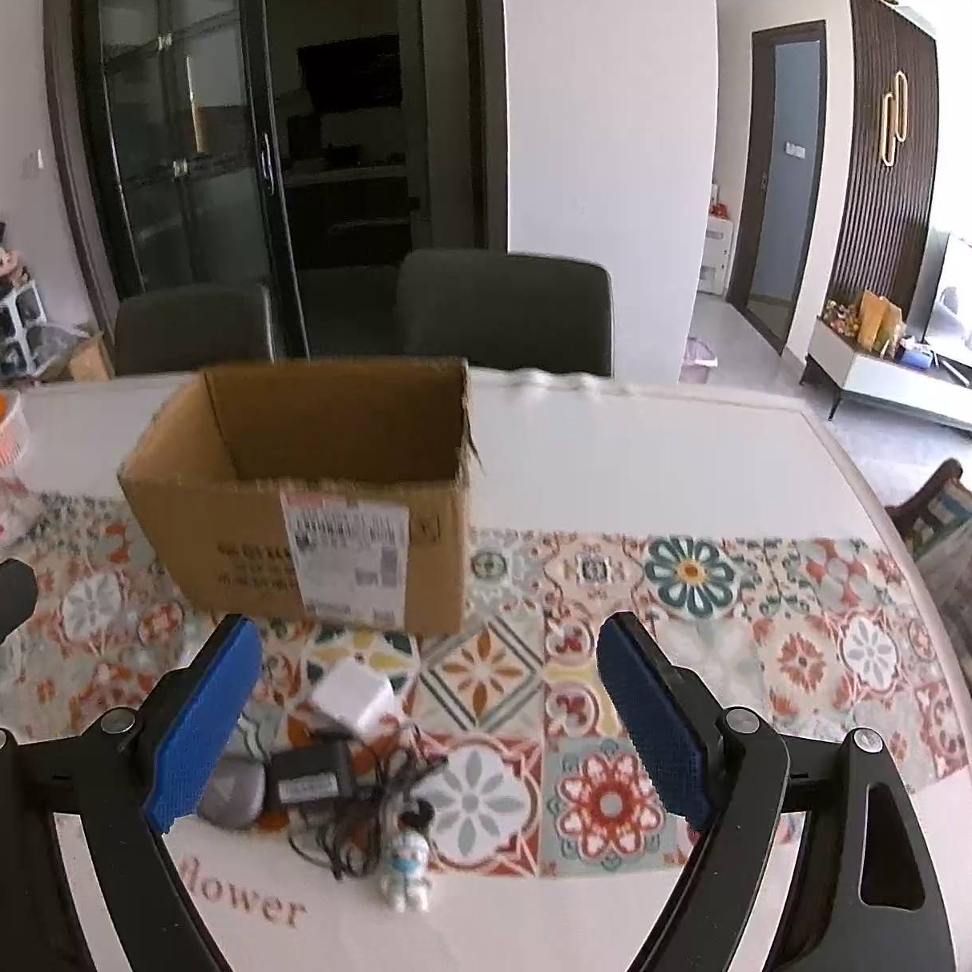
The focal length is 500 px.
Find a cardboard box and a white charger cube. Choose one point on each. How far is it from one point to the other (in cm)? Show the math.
Cardboard box: at (290, 489), depth ≈ 26.7 cm
White charger cube: at (352, 695), depth ≈ 30.1 cm
Gap across the image ≈ 13.8 cm
Depth gap = 30.1 − 26.7 = 3.4 cm
Distance = √(gap across the image² + depth gap²) = √(13.8² + 3.4²) = 14.2 cm
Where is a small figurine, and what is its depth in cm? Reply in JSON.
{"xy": [405, 883], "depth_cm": 21.4}
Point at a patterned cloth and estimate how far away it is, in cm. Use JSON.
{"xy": [811, 634], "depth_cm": 32.4}
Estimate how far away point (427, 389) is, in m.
0.380
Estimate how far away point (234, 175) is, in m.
1.322
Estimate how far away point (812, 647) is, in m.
0.314
